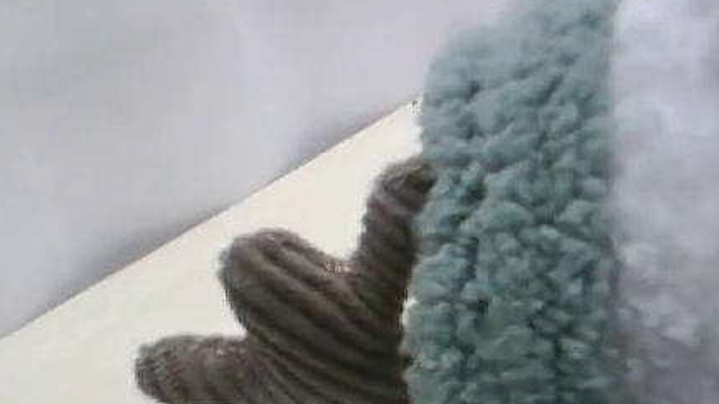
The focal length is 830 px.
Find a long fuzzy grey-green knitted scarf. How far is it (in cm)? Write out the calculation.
Position in the image: (514, 371)
Edge pixels: (415, 358), (617, 352)
Span in the image = sqrt((617 - 415)^2 + (358 - 352)^2) = 202 px
Real span: about 2.8 cm
Distance = focal length * real span / span in the image = 830 * 2.8 / 202 = 11.5 cm
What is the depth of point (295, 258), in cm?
12.7
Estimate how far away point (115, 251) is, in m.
0.462
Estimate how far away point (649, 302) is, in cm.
11.1
